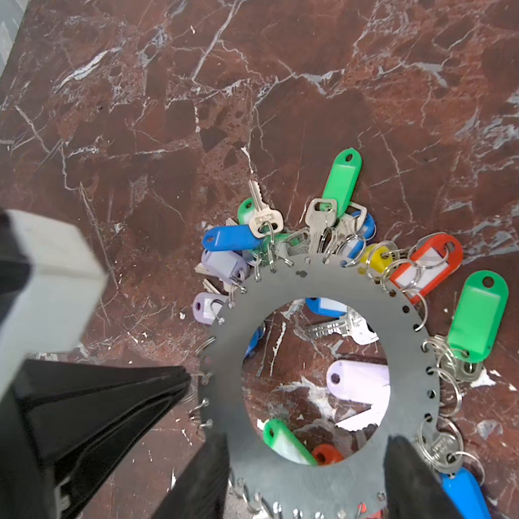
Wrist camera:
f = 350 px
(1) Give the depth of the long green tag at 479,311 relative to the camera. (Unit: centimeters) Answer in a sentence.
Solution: The long green tag at 479,311 is at a depth of 19.2 cm.
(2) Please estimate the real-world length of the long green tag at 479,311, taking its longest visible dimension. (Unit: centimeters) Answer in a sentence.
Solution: Judging from the image, the long green tag at 479,311 is about 4.9 cm long.
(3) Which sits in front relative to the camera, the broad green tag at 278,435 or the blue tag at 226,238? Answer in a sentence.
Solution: Of the broad green tag at 278,435 and the blue tag at 226,238, the shallower in depth is the broad green tag.
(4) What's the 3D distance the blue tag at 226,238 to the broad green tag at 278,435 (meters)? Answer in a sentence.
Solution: Going straight from the blue tag at 226,238 to the broad green tag at 278,435 covers 0.129 m.
